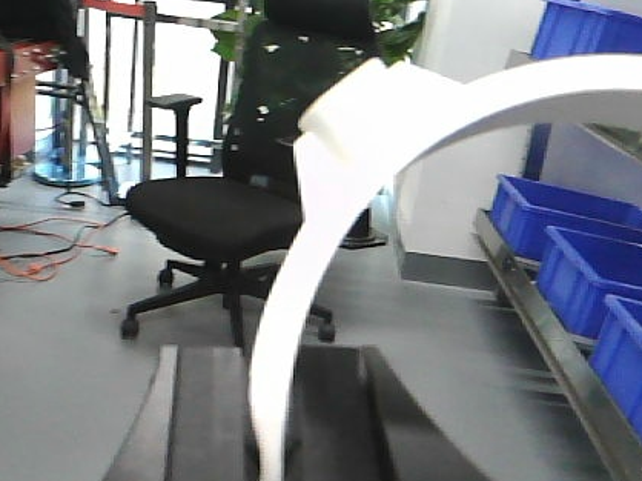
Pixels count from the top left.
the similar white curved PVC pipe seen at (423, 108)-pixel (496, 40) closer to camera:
similar white curved PVC pipe seen at (423, 108)
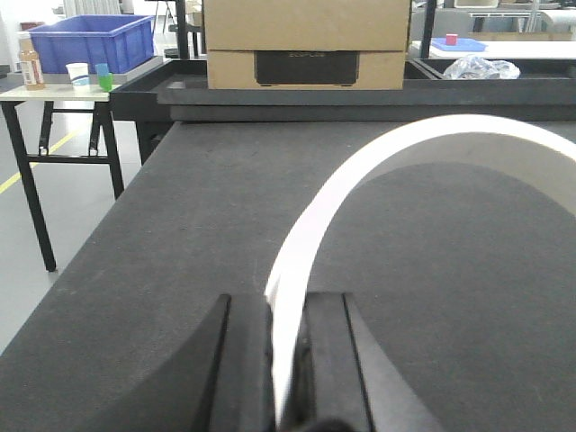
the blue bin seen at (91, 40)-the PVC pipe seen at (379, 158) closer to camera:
PVC pipe
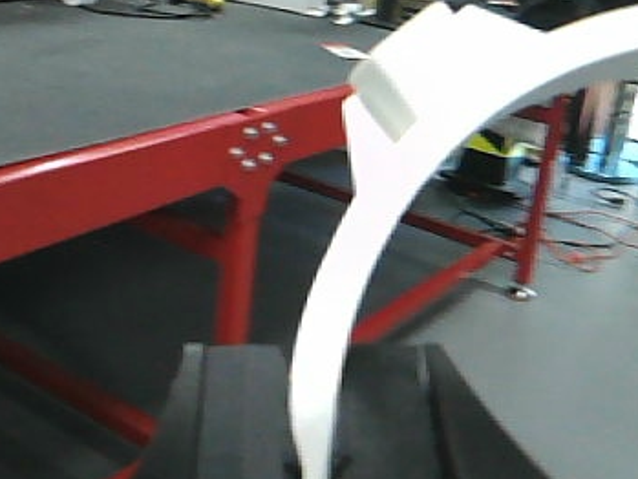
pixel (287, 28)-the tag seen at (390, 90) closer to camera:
tag seen at (390, 90)
